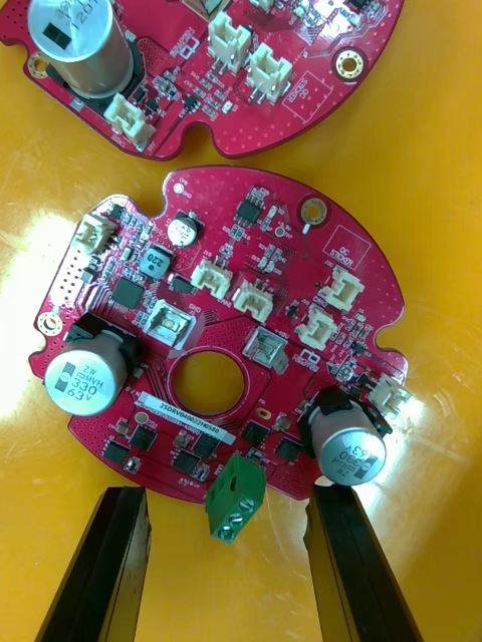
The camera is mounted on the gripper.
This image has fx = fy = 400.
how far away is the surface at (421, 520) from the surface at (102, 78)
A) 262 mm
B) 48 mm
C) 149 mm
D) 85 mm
C)
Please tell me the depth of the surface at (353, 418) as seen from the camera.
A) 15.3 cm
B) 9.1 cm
B)
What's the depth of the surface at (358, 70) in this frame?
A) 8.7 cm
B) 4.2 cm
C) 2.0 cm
A)
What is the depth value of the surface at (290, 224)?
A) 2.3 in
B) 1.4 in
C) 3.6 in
C)
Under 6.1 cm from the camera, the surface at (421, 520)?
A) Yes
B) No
B)
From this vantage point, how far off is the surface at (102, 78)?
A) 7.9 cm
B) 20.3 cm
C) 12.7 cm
A)
